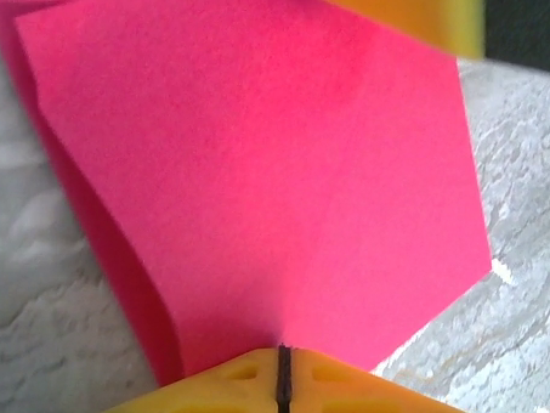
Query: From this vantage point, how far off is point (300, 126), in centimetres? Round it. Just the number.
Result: 9
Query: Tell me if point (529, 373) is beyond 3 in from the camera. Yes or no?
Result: Yes
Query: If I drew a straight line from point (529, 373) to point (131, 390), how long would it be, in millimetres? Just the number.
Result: 131
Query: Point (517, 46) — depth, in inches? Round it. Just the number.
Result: 2
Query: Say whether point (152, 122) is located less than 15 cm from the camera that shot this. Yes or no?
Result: Yes
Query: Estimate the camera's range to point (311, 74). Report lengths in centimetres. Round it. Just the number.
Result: 9
